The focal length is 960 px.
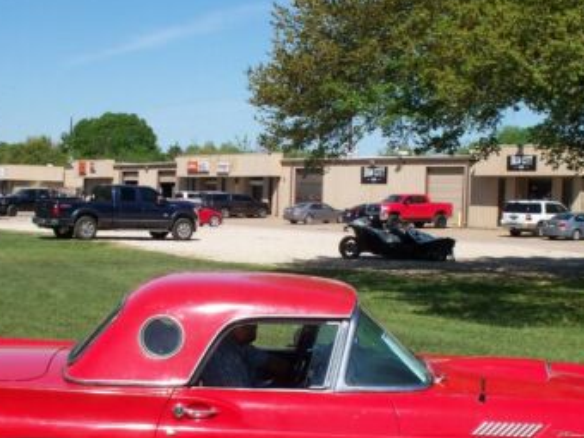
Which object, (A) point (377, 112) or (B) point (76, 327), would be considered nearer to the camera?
(B) point (76, 327)

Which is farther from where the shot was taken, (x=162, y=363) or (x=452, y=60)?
(x=452, y=60)

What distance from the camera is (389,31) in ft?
62.3

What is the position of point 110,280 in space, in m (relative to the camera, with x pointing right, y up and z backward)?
(-3.35, -1.14, -17.67)

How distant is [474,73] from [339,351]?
29.5 ft

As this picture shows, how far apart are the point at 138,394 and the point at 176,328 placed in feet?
1.13

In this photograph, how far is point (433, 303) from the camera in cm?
1642

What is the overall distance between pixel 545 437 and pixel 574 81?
28.6 ft

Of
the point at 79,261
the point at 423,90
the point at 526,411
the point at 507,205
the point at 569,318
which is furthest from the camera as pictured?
the point at 507,205

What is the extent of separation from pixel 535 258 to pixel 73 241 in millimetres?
15030

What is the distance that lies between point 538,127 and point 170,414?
52.6 ft

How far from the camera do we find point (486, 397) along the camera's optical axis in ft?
14.1

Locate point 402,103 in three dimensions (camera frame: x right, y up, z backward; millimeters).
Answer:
(2248, 2337, -19450)

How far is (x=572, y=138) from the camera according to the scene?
767 inches

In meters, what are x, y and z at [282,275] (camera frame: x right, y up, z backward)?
(-0.05, -0.30, -5.07)

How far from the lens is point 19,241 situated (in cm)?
3084

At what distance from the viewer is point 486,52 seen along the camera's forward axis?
489 inches

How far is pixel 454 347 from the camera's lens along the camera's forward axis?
10.8m

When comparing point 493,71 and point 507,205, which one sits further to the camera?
point 507,205

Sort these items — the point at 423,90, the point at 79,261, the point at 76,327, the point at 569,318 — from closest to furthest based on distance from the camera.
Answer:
the point at 76,327 < the point at 569,318 < the point at 423,90 < the point at 79,261

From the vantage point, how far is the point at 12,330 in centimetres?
1090

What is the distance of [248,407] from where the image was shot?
4148 millimetres

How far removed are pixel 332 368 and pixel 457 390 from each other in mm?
587
